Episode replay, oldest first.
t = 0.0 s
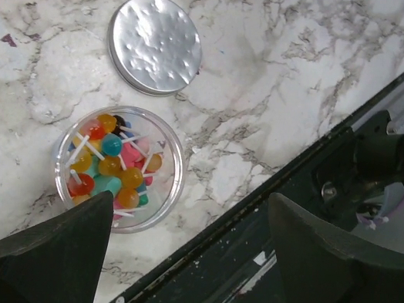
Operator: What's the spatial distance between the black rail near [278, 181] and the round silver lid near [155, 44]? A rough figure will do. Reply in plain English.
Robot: Around 20 cm, point to point.
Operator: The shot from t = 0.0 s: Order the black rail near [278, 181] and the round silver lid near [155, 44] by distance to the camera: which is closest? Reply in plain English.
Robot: That's the round silver lid.
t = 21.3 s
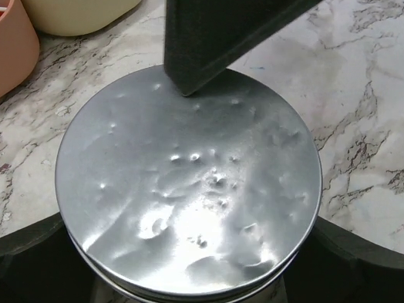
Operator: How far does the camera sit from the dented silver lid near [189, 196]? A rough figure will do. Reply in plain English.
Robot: About 9 cm from the camera.
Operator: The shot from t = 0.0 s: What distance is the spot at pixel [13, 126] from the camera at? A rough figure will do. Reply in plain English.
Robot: It's roughly 21 cm from the lens.
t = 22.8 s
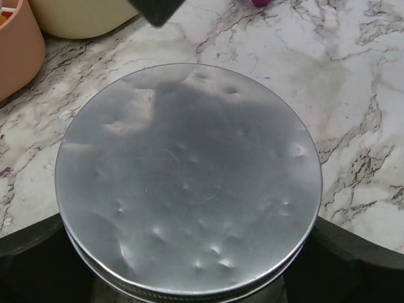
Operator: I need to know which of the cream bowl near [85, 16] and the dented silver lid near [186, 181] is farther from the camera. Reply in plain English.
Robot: The cream bowl sits farther back.
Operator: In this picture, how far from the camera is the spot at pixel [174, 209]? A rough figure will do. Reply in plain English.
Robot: It's about 8 cm away.
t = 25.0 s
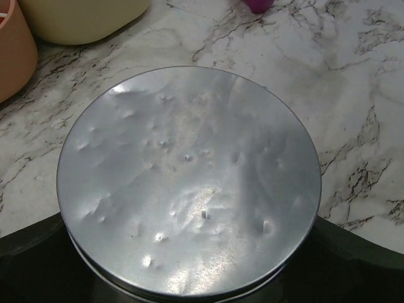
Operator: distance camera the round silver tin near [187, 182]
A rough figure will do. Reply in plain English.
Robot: I'd say 9 cm.
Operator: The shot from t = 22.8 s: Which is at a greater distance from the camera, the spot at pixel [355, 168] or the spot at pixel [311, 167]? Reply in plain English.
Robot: The spot at pixel [355, 168] is the more distant one.
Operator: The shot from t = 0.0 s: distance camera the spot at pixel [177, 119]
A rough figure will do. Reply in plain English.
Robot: Roughly 28 cm from the viewpoint.
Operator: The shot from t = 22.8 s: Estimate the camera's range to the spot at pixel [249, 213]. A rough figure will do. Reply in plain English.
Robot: Around 8 cm.
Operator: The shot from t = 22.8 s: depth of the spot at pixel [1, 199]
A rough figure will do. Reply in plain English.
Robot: It's 15 cm away.
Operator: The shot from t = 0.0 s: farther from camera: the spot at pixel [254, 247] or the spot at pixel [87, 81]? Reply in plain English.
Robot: My answer is the spot at pixel [254, 247].
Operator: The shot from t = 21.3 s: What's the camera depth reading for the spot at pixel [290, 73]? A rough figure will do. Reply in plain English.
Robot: Approximately 21 cm.
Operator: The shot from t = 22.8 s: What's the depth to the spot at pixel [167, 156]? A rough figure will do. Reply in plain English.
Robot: Maybe 9 cm.
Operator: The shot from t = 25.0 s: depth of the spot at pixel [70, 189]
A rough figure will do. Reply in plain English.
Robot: 9 cm, roughly.
